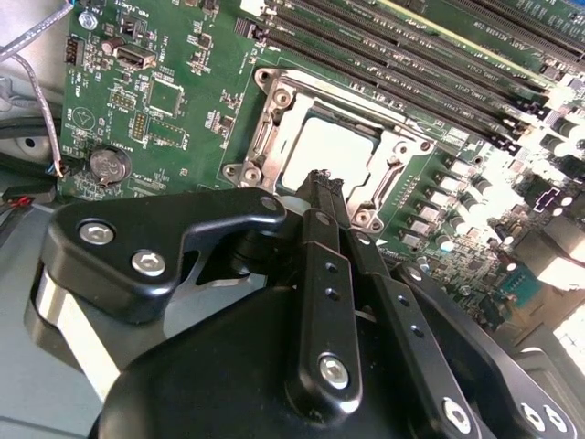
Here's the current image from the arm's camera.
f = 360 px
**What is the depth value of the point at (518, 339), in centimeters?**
Depth: 23.2 cm.

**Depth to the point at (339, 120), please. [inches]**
Somewhere near 7.4 in.

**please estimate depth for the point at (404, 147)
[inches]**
Close to 7.6 in.

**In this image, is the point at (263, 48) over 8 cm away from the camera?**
Yes.

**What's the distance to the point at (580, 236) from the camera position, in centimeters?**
Around 19.8 cm.

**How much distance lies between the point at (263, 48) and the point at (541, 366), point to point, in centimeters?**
It's about 23.2 cm.

